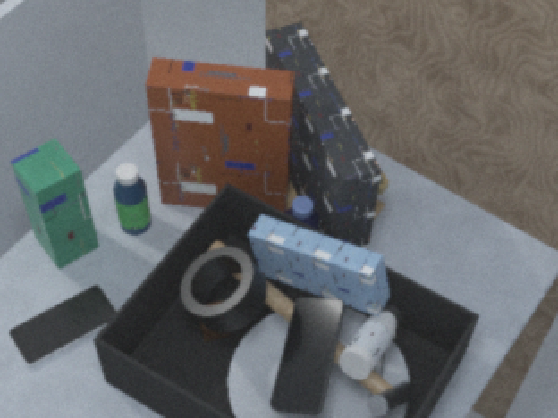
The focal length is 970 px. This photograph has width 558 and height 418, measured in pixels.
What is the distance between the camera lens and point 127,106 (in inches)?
73.80

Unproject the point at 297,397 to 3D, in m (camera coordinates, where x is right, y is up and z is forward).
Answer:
(0.024, -0.240, 1.230)

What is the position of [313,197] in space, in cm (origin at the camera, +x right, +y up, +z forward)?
(5.2, 1.7, 142.7)

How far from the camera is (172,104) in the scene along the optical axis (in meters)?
1.317

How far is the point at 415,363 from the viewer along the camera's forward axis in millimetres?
1350

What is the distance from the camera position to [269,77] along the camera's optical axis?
1305 millimetres

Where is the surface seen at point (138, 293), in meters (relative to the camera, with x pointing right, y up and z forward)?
(-0.183, -0.111, 1.277)

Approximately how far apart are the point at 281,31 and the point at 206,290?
40.1 cm

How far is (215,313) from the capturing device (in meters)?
1.239

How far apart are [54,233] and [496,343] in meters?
0.644

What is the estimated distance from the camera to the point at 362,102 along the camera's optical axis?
1790 millimetres

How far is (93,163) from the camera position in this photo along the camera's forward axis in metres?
1.876

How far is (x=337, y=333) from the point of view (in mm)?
1249

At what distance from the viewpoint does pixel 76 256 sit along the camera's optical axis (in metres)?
1.438
